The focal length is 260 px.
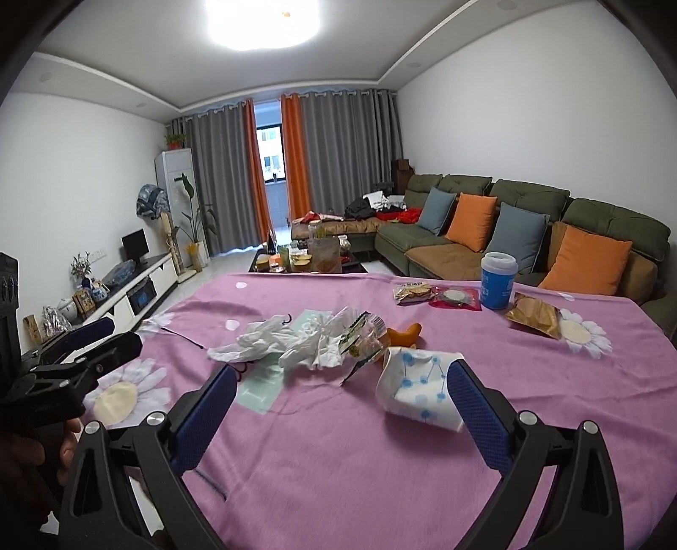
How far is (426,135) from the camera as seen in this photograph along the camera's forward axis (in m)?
2.766

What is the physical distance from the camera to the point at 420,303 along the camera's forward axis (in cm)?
38.9

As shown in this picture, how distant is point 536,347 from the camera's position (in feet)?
0.825

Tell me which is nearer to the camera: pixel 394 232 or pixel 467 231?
pixel 467 231

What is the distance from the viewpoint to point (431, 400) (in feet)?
0.590

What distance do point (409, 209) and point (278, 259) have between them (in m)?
1.938

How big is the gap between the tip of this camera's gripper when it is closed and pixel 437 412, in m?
0.099

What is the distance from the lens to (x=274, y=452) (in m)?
0.182

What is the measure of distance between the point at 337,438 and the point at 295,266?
3.349 feet

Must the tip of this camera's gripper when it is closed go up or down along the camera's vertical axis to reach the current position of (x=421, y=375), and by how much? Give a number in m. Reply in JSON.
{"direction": "down", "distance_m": 0.030}

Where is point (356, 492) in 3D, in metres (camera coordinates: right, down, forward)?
(0.012, 0.141, 0.148)

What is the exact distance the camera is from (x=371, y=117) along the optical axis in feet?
10.933

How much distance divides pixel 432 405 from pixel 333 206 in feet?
12.931

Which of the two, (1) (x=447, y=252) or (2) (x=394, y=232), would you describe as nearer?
(1) (x=447, y=252)

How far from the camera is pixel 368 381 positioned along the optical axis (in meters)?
0.254

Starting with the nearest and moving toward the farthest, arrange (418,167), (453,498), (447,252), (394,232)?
(453,498), (447,252), (394,232), (418,167)

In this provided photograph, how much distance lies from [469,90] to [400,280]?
8.600 ft

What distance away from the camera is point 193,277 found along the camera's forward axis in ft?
9.866

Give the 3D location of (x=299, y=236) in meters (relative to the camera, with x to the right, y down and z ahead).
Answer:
(-0.377, -0.564, 2.394)

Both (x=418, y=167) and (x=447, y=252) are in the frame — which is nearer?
(x=447, y=252)

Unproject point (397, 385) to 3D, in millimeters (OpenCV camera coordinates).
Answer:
(47, 71, 197)

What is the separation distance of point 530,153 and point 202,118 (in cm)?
421.1

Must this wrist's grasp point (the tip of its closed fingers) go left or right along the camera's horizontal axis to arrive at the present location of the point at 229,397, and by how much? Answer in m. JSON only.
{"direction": "left", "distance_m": 0.048}

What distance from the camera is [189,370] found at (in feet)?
0.882

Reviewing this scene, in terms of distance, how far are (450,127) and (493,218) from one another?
1478mm

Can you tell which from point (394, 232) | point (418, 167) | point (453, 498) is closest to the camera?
point (453, 498)

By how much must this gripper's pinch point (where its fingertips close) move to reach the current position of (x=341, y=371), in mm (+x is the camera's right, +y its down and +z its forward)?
(1, 44, 141)
